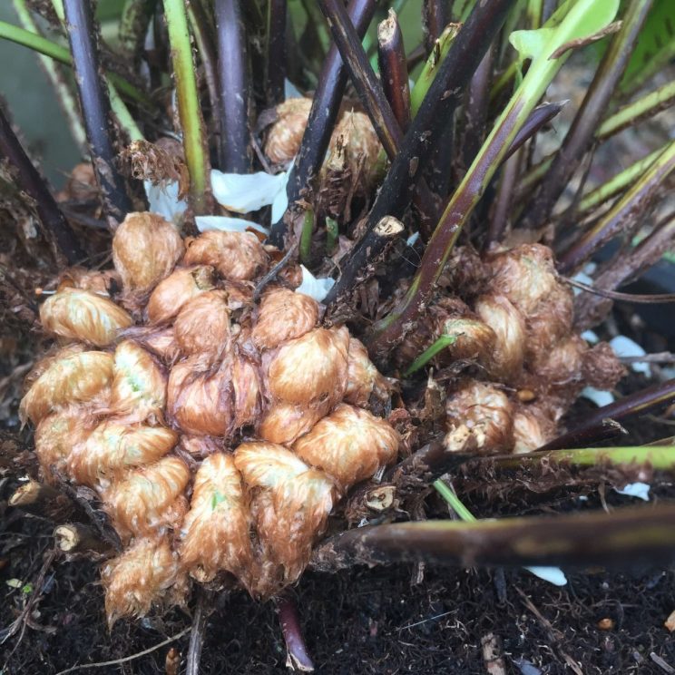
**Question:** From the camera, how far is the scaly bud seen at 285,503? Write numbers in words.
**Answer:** Thirty-one centimetres

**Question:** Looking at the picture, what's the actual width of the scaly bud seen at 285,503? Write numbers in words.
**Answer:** Three centimetres

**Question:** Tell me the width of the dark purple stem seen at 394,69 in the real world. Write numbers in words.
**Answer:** One centimetre

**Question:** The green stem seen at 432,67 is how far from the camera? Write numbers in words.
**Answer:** Thirty-three centimetres

